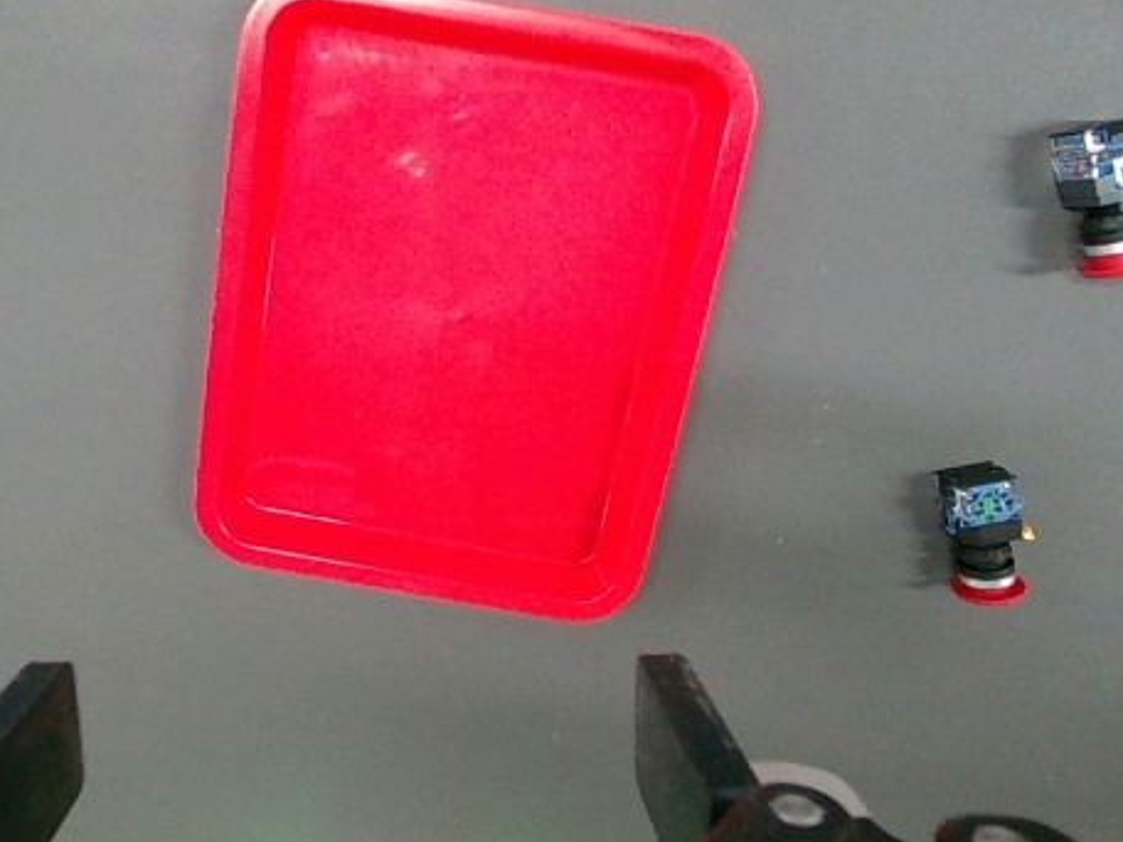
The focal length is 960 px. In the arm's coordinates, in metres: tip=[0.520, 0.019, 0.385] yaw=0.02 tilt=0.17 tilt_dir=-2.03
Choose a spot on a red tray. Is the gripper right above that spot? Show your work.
Red tray: at (476, 212)
Going straight down, the gripper lands at: (456, 306)
Gap right in the image ≈ 0.012 m
Gap up in the image ≈ 0.052 m
Image right, in the arm's axes = (cos(yaw), sin(yaw)) = (cos(0.02), sin(0.02)) = (1.000, 0.020)
Image up, in the arm's axes = (-sin(yaw), cos(yaw)) = (-0.020, 1.000)
Move = gap right × image right + gap up × image up = 0.012 × (1.000, 0.020) + 0.052 × (-0.020, 1.000) = (0.011, 0.052) m
Goal = tip + move = (0.520, 0.019) + (0.011, 0.052) = (0.531, 0.071) m
Length of the move = √(0.011² + 0.052²) = 0.053 m
Lined up (within 0.02 m)? 0.053 ≥ 0.02, so no
